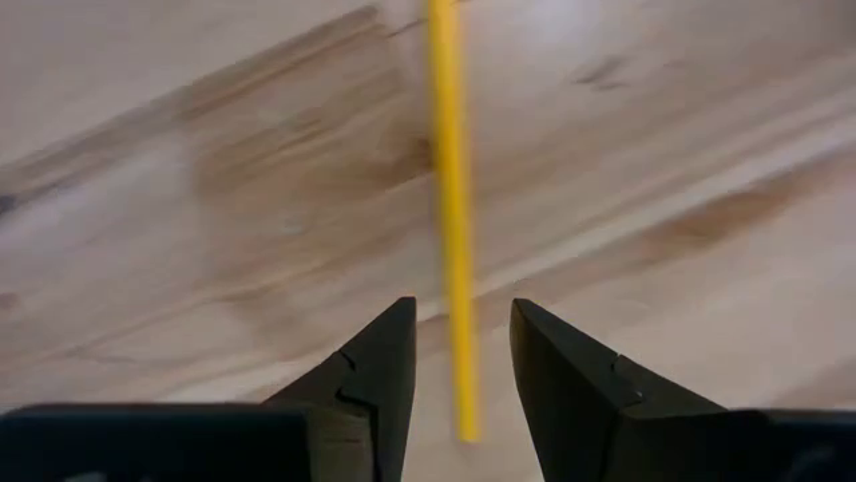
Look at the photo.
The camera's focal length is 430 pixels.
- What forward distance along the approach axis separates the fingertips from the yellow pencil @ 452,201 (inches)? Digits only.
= 1.0
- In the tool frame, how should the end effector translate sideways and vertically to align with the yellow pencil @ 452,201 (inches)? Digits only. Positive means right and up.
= (-0.2, 1.0)
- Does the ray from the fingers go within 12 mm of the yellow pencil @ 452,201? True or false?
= false
